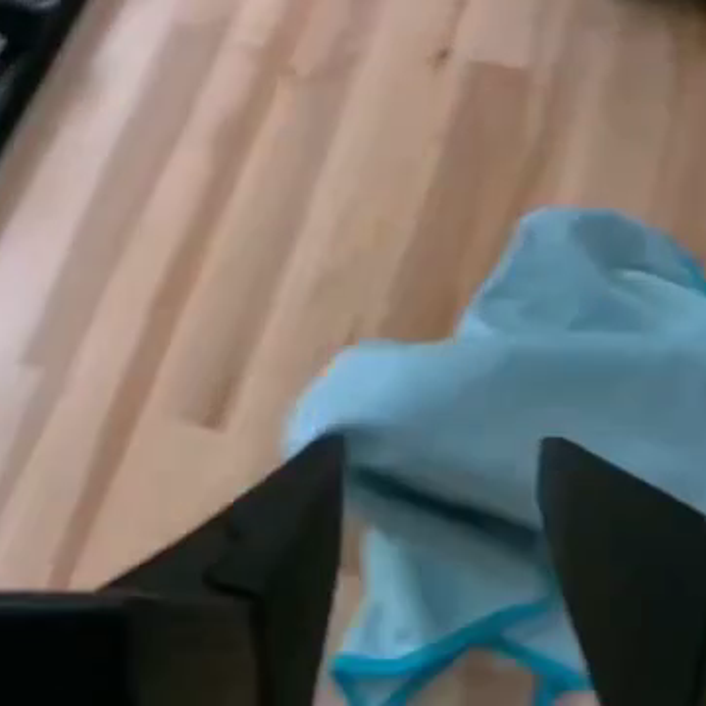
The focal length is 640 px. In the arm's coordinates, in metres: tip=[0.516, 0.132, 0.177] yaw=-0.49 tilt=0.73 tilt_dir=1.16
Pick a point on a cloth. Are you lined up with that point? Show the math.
Cloth: at (601, 353)
Going straight down, the gripper lands at: (451, 551)
Offset right in the image ≈ 0.064 m
Offset up in the image ≈ 0.075 m
Image right, in the arm's axes = (cos(yaw), sin(yaw)) = (cos(-0.49), sin(-0.49)) = (0.882, -0.471)
Image up, in the arm's axes = (-sin(yaw), cos(yaw)) = (0.471, 0.882)
Move = offset right * image right + offset up * image up = 0.064 * (0.882, -0.471) + 0.075 * (0.471, 0.882) = (0.092, 0.036) m
New position = tip + move = (0.516, 0.132) + (0.092, 0.036) = (0.608, 0.168) m
Distance to move = sqrt(0.092^2 + 0.036^2) = 0.099 m
Lined up (within 0.02 m)? 0.099 >= 0.02, so no
